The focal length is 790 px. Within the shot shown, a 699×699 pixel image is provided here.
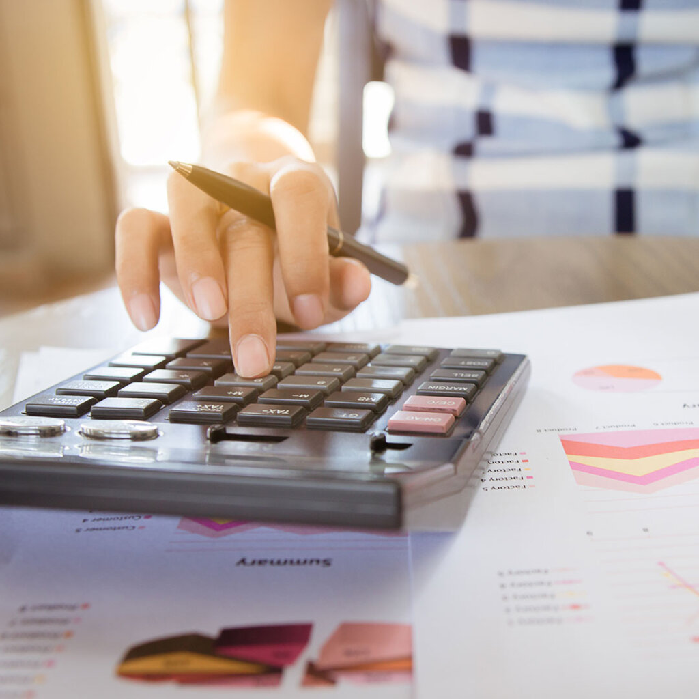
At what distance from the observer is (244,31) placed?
0.88 meters

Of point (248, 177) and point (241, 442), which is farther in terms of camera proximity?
point (248, 177)

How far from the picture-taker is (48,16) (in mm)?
2494

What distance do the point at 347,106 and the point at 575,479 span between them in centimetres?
71

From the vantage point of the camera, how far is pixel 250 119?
0.70 metres

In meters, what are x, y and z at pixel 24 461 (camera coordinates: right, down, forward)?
(-0.10, 0.03, 0.24)

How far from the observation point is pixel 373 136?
3426 mm

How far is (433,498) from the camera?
0.23 m

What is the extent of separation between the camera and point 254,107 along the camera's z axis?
800mm

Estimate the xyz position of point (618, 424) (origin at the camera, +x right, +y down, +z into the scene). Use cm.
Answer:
(12, 3, 34)

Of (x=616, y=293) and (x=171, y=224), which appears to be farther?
(x=616, y=293)

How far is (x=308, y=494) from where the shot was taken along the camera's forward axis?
0.21m

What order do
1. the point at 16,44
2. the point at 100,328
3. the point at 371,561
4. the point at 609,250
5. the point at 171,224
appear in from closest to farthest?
1. the point at 371,561
2. the point at 171,224
3. the point at 100,328
4. the point at 609,250
5. the point at 16,44

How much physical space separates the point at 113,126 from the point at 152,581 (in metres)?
2.71

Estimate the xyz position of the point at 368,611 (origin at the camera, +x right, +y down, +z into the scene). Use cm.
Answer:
(1, 7, 22)

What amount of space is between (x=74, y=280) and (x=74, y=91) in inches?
24.2

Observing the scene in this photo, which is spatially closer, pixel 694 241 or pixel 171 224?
pixel 171 224

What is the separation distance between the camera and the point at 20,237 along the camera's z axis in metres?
2.62

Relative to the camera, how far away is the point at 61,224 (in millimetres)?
2689

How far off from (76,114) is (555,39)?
2160 mm

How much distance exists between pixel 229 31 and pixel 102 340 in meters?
0.49

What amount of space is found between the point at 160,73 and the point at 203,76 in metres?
0.28

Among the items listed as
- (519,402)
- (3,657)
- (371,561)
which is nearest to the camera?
(3,657)
